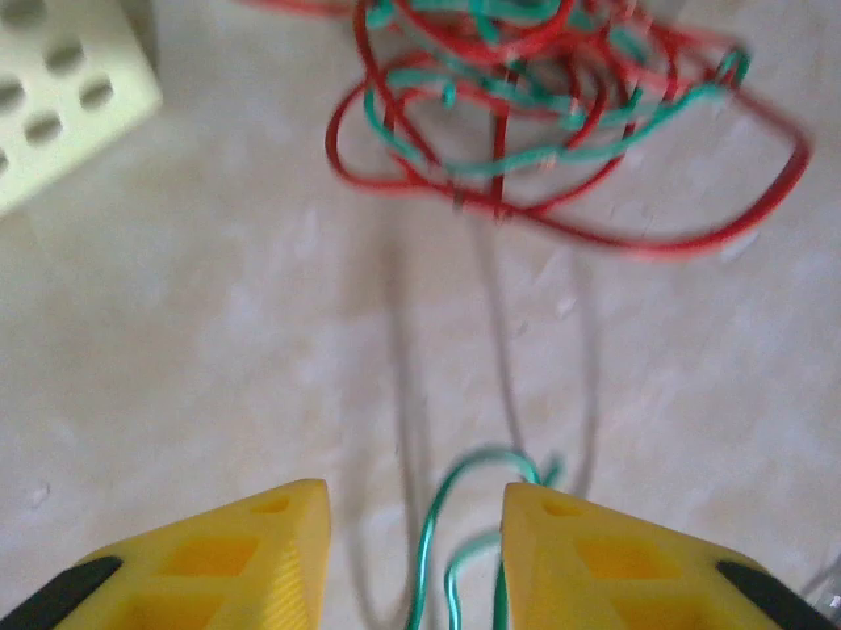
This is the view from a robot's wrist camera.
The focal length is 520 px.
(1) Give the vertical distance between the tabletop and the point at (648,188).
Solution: It's 0 centimeters up.
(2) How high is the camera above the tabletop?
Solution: It's 15 centimeters up.
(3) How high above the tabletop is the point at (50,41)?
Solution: Its height is 4 centimeters.
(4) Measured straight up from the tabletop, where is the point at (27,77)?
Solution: Its height is 4 centimeters.
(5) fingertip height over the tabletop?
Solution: The drop is 5 centimeters.
